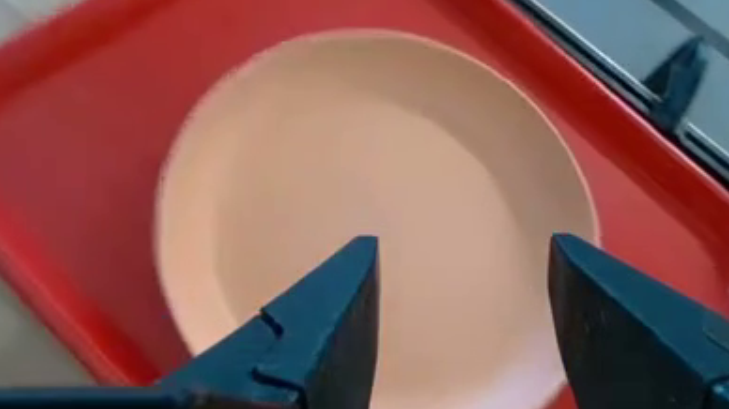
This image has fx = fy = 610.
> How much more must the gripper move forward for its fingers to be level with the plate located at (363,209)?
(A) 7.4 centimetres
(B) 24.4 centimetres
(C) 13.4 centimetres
B
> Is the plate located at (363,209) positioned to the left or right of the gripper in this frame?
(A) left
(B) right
A
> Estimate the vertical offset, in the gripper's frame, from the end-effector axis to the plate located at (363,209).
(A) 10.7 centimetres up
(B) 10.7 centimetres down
B
